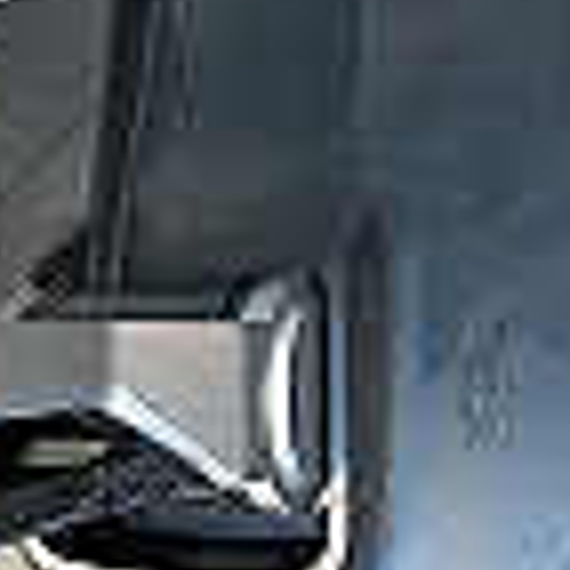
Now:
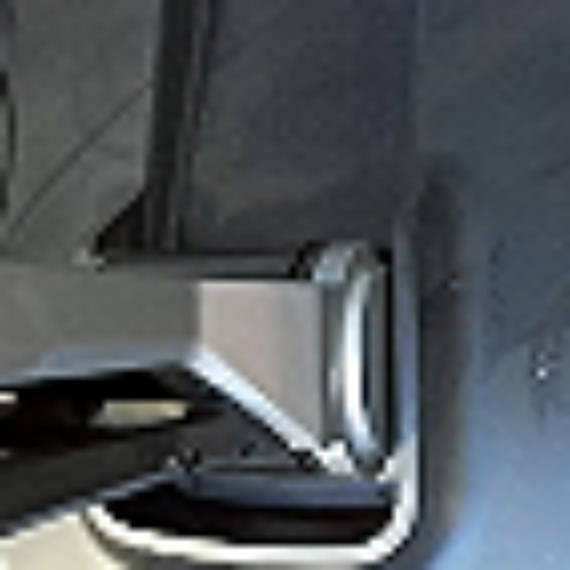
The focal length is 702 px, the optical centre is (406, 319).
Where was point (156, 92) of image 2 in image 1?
[100, 124]
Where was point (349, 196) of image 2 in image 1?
[290, 229]
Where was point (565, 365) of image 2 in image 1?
[495, 397]
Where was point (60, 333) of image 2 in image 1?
out of view
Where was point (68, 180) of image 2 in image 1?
[11, 211]
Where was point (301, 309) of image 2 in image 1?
[223, 349]
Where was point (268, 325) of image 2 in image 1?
[188, 366]
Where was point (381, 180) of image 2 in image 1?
[322, 214]
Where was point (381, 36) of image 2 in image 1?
[324, 72]
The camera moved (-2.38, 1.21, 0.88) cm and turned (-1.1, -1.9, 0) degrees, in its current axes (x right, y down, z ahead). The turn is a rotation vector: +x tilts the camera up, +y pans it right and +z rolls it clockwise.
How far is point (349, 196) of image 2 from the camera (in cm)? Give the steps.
Match in image 1: (290, 229)
Lens distortion: small
Corrected for the turn = (290, 229) rotated by (1.1, 1.9, 0) degrees = (314, 216)
Disparity in x = 314 − 349 = -35 px
Pixels from centre = 314 − 406 = -92 px
Depth = (focal length × move right − pixels from centre × move ahead) / disparity = (702 × (-2.38) − (-92) × 0.88) / (-35) = (-1670.76 − (-80.96)) / (-35) = -1589.8 / (-35) = 45.4 cm
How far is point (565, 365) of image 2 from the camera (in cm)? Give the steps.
Match in image 1: (495, 397)
Lens distortion: small
Corrected for the turn = (495, 397) rotated by (1.1, 1.9, 0) degrees = (519, 384)
Disparity in x = 519 − 565 = -46 px
Pixels from centre = 519 − 406 = 113 px
Depth = (focal length × move right − pixels from centre × move ahead) / disparity = (702 × (-2.38) − 113 × 0.88) / (-46) = (-1670.76 − 99.44) / (-46) = -1770.2 / (-46) = 38.5 cm
